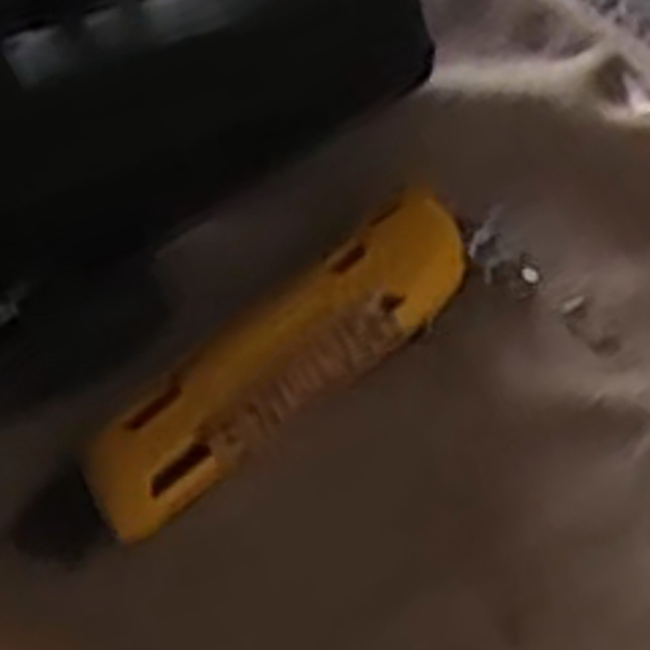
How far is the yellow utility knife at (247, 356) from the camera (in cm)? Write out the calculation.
Edge pixels: (30, 552), (461, 224)
True size across the line of sight ≈ 14.4 cm
Apparent size = √((461 - 30)² + (552 - 224)²) = 542 px
Focal length ≈ 1600 px
Distance from the camera = focal length · true size / apparent size = 1600 · 14.4 / 542 = 42.5 cm
